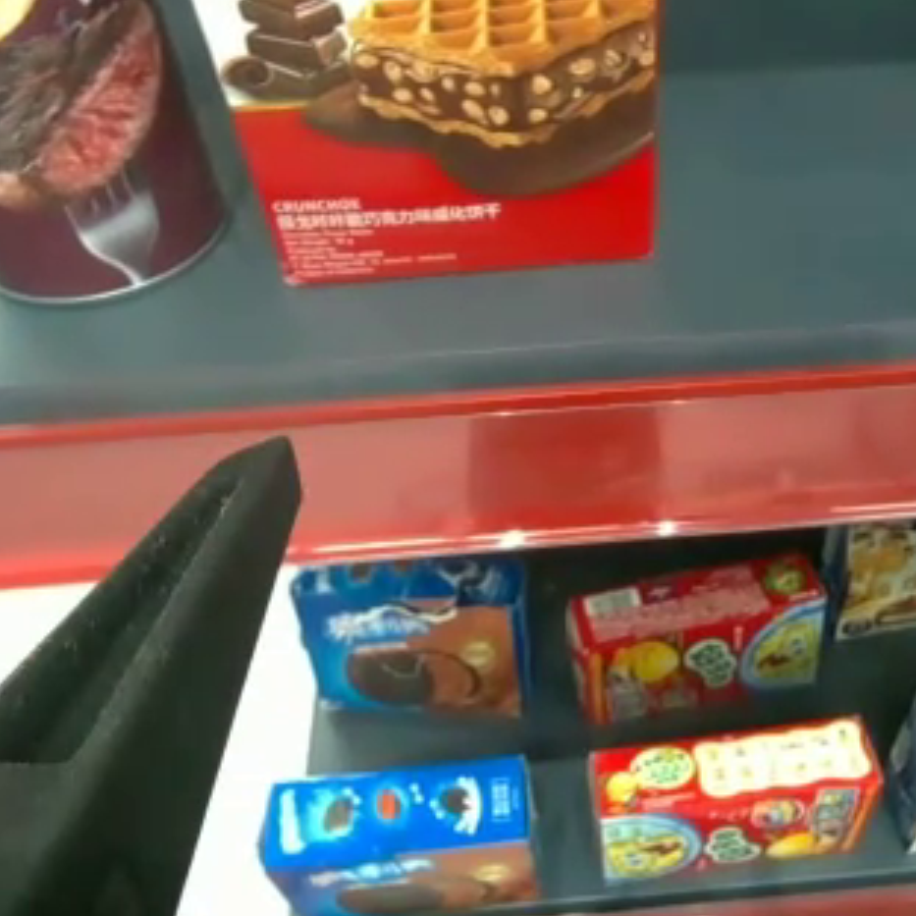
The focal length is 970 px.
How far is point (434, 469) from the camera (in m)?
0.205
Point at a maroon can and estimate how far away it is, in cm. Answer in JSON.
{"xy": [27, 86], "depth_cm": 18.5}
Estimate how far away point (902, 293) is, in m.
0.216
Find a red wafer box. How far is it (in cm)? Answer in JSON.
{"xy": [734, 799], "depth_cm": 40.6}
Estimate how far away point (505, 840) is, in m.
0.395
